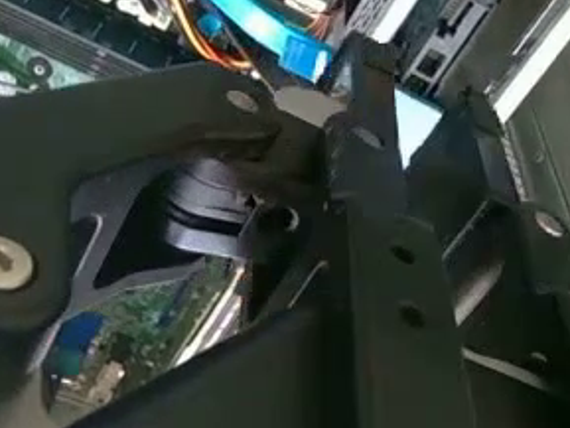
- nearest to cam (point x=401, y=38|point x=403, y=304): Point x=403, y=304.
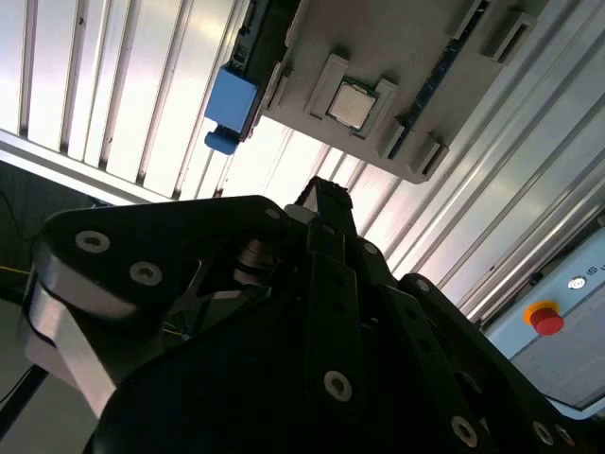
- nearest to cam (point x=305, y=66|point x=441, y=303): Point x=441, y=303.
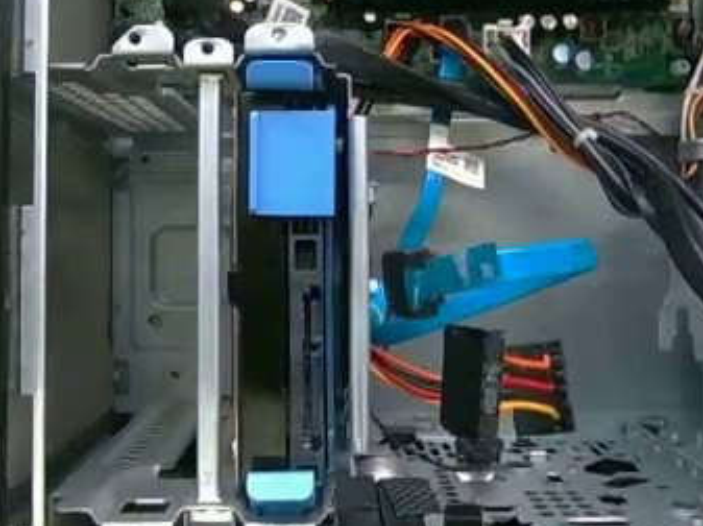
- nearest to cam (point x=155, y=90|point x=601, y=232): Point x=155, y=90.
